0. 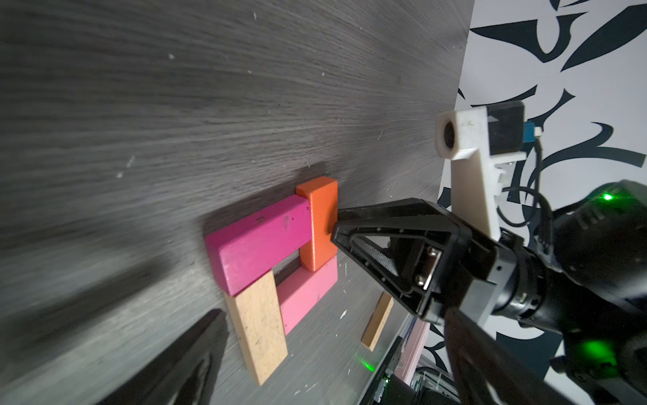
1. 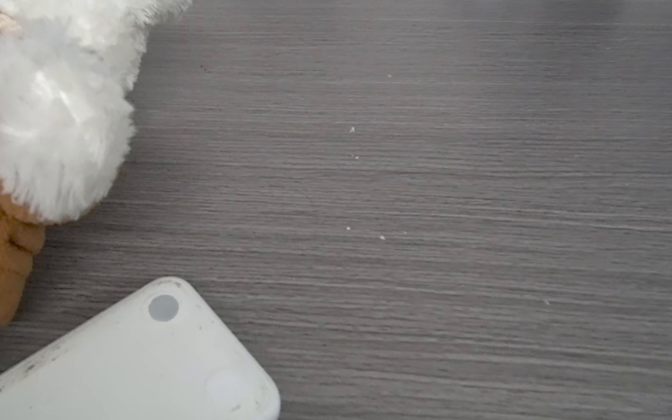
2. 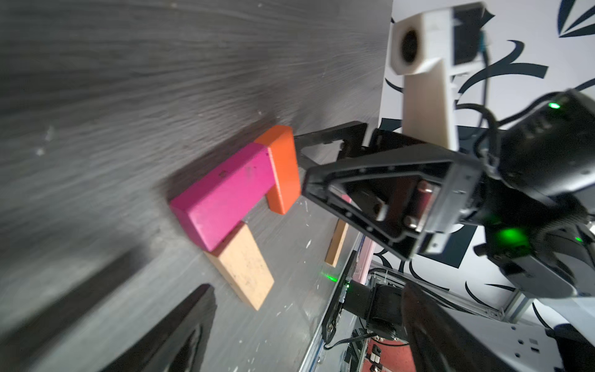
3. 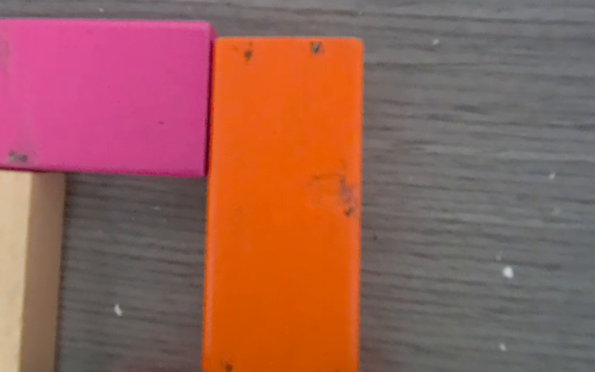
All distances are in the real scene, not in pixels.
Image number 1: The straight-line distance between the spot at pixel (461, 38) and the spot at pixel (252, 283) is 245mm.
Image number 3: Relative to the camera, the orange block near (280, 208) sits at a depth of 86mm.
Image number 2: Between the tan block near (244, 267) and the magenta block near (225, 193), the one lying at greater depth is the tan block.
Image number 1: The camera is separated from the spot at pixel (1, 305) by 142mm.
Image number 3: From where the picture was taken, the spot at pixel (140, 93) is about 85mm away.
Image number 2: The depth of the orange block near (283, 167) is 149mm.
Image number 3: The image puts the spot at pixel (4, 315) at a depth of 87mm.
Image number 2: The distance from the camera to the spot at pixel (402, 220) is 120mm.
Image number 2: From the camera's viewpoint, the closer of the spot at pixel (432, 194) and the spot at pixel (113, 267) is the spot at pixel (113, 267).
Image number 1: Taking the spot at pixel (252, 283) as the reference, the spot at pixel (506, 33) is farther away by 183mm.
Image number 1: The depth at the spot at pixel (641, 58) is 379mm.
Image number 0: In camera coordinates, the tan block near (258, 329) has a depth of 136mm.
